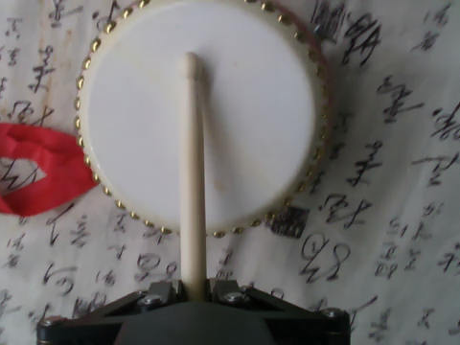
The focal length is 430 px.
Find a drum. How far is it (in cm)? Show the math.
Pixel: (267, 90)
Opposite edges: (75, 118), (328, 118)
Span in the image = 328 - 75 = 253 px
True span ~ 16.2 cm
Distance = focal length * true span / span in the image = 430 * 16.2 / 253 = 27.5 cm
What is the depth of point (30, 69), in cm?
39.2
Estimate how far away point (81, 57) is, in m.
0.385
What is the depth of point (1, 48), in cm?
39.0
